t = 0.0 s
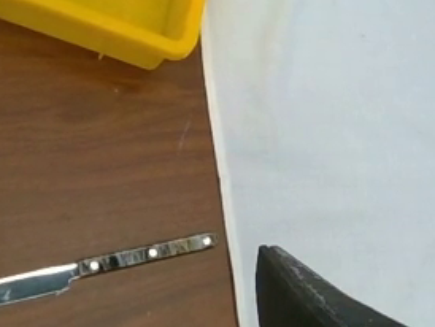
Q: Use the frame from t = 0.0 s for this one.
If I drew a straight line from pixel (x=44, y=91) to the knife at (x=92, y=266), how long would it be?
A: 14.2 cm
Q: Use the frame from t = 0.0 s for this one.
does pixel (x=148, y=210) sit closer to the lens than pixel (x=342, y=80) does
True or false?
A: true
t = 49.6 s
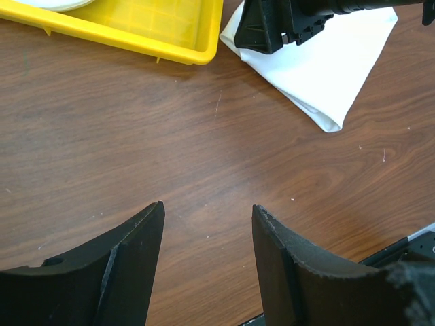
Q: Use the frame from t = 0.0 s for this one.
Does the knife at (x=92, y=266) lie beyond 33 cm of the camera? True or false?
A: true
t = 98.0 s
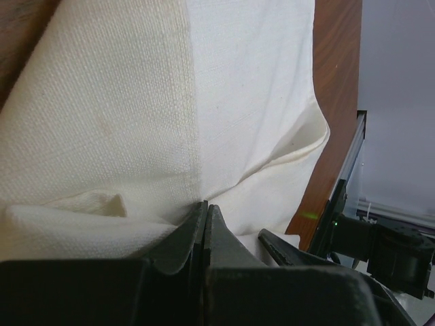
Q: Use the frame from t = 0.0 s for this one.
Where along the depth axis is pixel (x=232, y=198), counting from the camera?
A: 51.4 cm
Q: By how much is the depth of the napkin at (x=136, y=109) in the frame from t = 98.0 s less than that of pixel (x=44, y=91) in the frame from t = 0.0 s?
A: 37.3 cm
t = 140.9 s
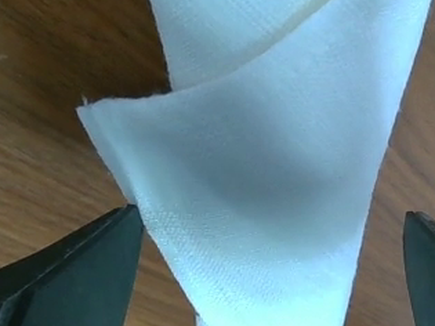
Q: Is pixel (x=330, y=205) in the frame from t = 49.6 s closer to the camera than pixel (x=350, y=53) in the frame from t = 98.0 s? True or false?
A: false
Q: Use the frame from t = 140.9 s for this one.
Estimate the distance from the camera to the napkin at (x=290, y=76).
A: 10.2 cm
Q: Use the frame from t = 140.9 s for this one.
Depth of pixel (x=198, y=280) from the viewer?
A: 15.5 cm
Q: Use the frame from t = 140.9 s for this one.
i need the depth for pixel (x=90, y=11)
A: 13.2 cm
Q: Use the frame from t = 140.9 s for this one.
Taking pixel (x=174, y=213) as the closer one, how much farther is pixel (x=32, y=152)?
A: 2.6 cm
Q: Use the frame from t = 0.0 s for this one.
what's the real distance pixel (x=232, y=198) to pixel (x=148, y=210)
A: 7.4 cm
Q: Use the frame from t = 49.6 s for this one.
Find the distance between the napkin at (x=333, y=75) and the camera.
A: 44.1 cm
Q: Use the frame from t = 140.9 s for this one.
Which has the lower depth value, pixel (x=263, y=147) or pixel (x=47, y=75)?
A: pixel (x=263, y=147)
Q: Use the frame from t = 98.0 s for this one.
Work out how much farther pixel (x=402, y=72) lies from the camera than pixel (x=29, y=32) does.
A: 42.5 cm
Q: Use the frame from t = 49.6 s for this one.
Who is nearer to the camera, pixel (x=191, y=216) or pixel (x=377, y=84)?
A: pixel (x=191, y=216)
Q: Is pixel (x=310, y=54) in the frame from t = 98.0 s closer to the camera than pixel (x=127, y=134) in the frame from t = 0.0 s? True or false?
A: true
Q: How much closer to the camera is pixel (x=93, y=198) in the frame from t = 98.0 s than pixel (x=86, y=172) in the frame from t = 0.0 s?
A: 37.3 cm
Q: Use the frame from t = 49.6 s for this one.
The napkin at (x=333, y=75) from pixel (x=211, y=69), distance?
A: 21.2 cm
